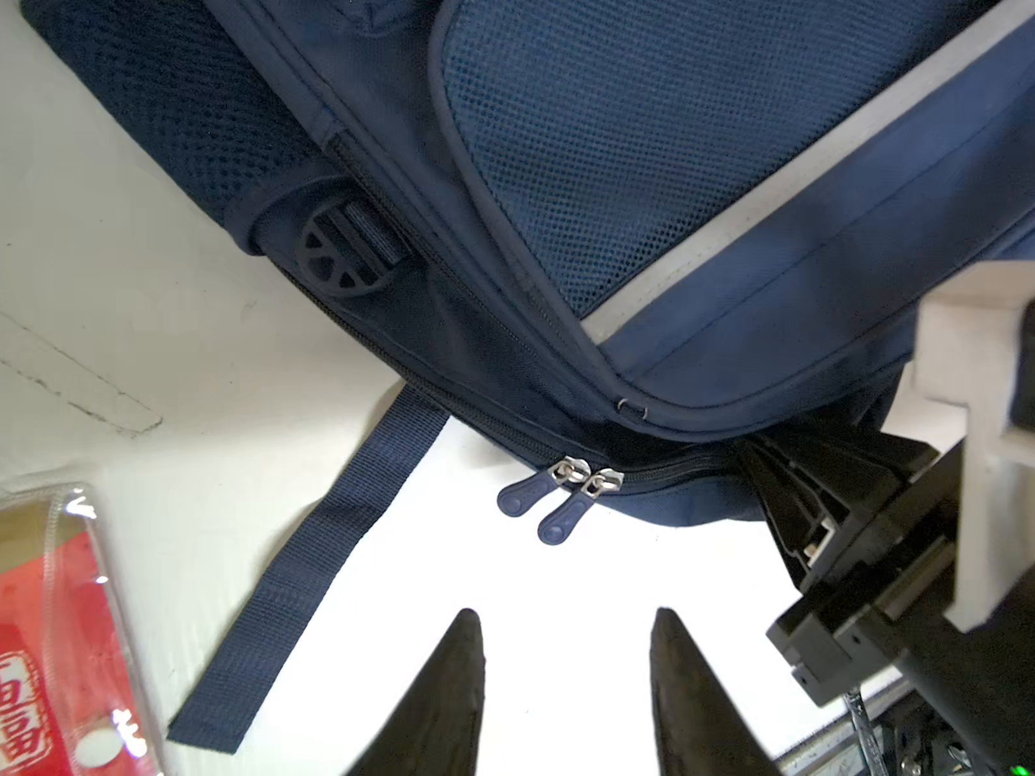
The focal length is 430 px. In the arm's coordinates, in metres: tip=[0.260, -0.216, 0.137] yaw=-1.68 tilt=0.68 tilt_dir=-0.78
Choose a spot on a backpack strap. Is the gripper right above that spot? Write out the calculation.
Backpack strap: at (211, 723)
Spot straight below the gripper: (455, 514)
Offset right in the picture ≈ -0.091 m
Offset up in the picture ≈ -0.064 m
Picture right, in the arm's axes = (cos(yaw), sin(yaw)) = (cos(-1.68), sin(-1.68)) = (-0.109, -0.994)
Picture up, in the arm's axes = (-sin(yaw), cos(yaw)) = (0.994, -0.109)
Move = offset right · picture right + offset up · picture up = -0.091 · (-0.109, -0.994) + (-0.064) · (0.994, -0.109) = (-0.054, 0.097) m
Goal = tip + move = (0.260, -0.216) + (-0.054, 0.097) = (0.206, -0.119) m
Length of the move = √((-0.054)² + 0.097²) = 0.111 m
Lined up (within 0.02 m)? 0.111 ≥ 0.02, so no
